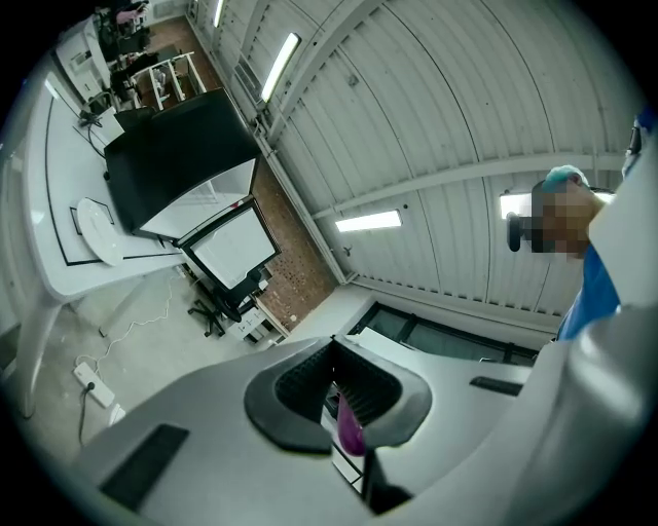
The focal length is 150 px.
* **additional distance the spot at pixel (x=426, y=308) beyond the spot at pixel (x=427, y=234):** 0.57 metres.
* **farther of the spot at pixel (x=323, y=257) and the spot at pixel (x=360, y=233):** The spot at pixel (x=323, y=257).
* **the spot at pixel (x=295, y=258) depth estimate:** 3.21 metres.
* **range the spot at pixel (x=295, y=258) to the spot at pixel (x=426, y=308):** 2.70 metres.
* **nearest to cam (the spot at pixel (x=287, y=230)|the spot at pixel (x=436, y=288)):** The spot at pixel (x=436, y=288).
